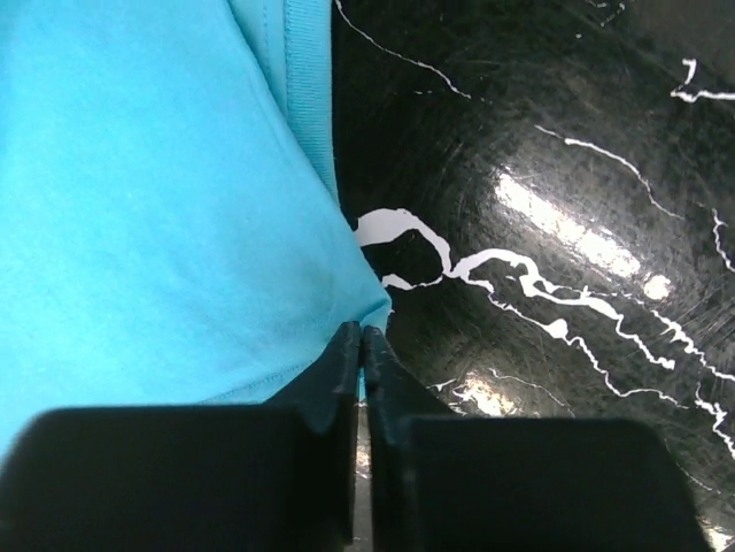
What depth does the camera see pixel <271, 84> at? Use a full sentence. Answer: From where the picture was taken, pixel <271, 84> is about 0.141 meters away.
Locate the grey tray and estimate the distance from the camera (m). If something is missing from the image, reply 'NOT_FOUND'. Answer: NOT_FOUND
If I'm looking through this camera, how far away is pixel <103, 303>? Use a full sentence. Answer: The camera is separated from pixel <103, 303> by 0.176 meters.
